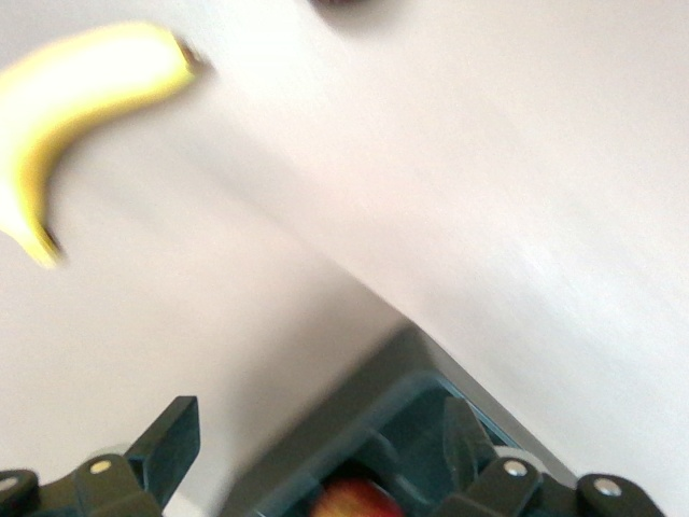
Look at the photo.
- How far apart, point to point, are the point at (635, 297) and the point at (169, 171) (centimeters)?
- roughly 35.4 cm
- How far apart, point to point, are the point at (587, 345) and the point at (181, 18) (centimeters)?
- roughly 37.2 cm
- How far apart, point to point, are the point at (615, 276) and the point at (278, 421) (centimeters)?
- roughly 28.4 cm
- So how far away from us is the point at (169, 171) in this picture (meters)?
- Approximately 0.296 m.
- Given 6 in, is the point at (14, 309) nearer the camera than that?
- no
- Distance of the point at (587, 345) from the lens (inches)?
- The depth is 12.5 in.
